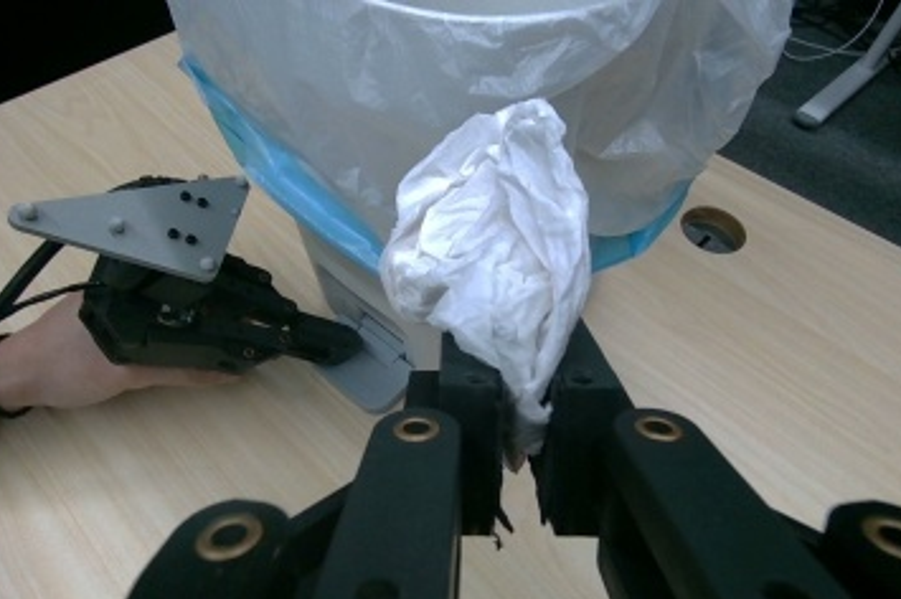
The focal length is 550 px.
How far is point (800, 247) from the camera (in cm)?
41.7
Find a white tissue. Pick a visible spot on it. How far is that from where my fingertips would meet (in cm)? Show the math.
Where the fingertips would meet: at (502, 336), depth ≈ 11.2 cm
White tissue: at (488, 250), depth ≈ 8.8 cm
Forward = object depth - fingertip depth = 8.8 - 11.2 = -2.4 cm
Right of the fingertips ≈ -0.4 cm
Down from the fingertips ≈ -1.5 cm
Distance = √(forward² + right² + down²) = √((-2.4)² + (-0.4)² + (-1.5)²) = 2.9 cm
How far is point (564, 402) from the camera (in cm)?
7.7
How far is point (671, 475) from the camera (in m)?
0.062
